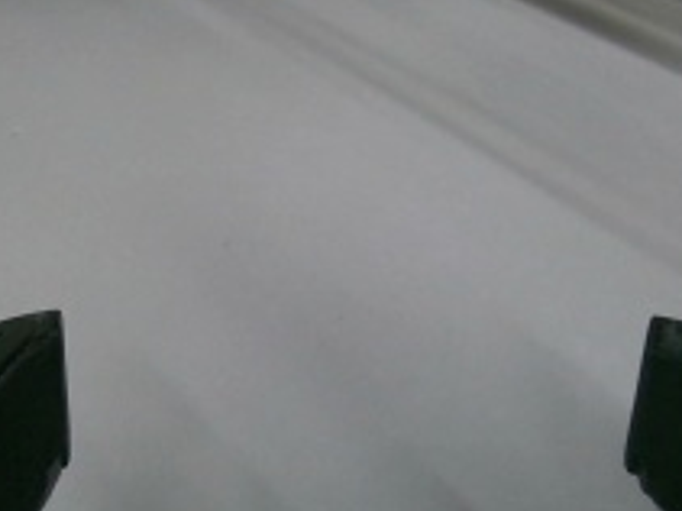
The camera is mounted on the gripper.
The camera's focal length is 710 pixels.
I need to know if the surface at (311, 402) is closer than 200 millimetres to the camera. True or false? -> True
At what distance from the camera does the surface at (360, 477) appear? -> 128 millimetres
Depth-wise, which is further back, the surface at (428, 270) or the surface at (518, 105)? -> The surface at (518, 105)
Is the surface at (256, 434) set back farther from the camera than the surface at (631, 76)? True or false? -> False
